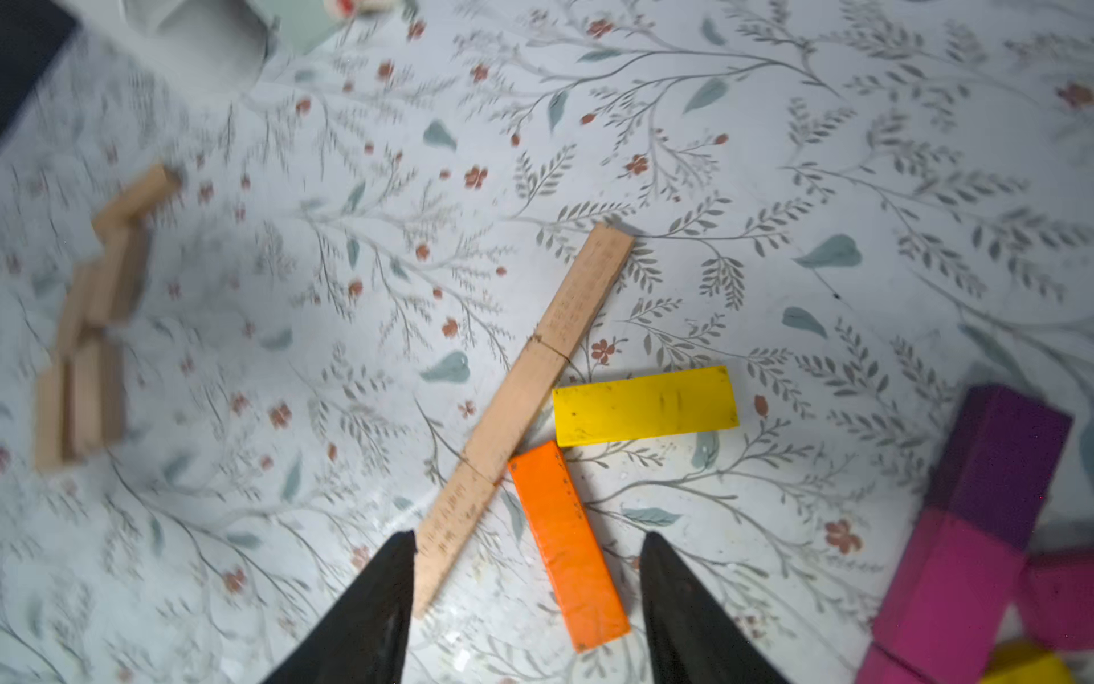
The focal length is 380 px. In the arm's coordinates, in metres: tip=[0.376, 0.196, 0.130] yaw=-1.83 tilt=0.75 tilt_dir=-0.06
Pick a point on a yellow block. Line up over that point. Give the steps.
Yellow block: pixel (645, 405)
Going straight down, the gripper lands at: (569, 500)
Gap right in the picture ~ 0.040 m
Gap up in the picture ~ 0.045 m
Picture right, in the arm's axes = (cos(yaw), sin(yaw)) = (cos(-1.83), sin(-1.83)) = (-0.256, -0.967)
Picture up, in the arm's axes = (-sin(yaw), cos(yaw)) = (0.967, -0.256)
Move = gap right * picture right + gap up * picture up = 0.040 * (-0.256, -0.967) + 0.045 * (0.967, -0.256) = (0.033, -0.050) m
Goal = tip + move = (0.376, 0.196) + (0.033, -0.050) = (0.409, 0.146) m
Length of the move = sqrt(0.033**2 + (-0.050)**2) = 0.060 m
Lined up to begin with (within 0.02 m)? 0.060 >= 0.02, so no
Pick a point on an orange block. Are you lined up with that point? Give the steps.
Orange block: pixel (566, 544)
Going straight down, the gripper lands at: (569, 500)
Gap right in the picture ~ -0.002 m
Gap up in the picture ~ -0.019 m
Picture right, in the arm's axes = (cos(yaw), sin(yaw)) = (cos(-1.83), sin(-1.83)) = (-0.256, -0.967)
Picture up, in the arm's axes = (-sin(yaw), cos(yaw)) = (0.967, -0.256)
Move = gap right * picture right + gap up * picture up = -0.002 * (-0.256, -0.967) + (-0.019) * (0.967, -0.256) = (-0.018, 0.007) m
Goal = tip + move = (0.376, 0.196) + (-0.018, 0.007) = (0.358, 0.203) m
Length of the move = sqrt((-0.018)**2 + 0.007**2) = 0.019 m
Lined up (within 0.02 m)? 0.019 < 0.02, so yes
